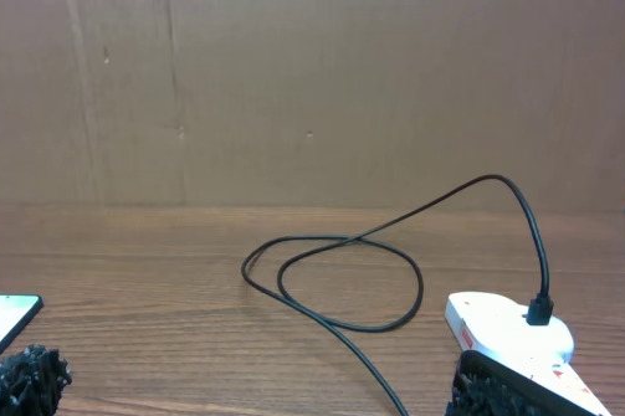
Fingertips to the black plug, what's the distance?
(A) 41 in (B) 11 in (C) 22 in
B
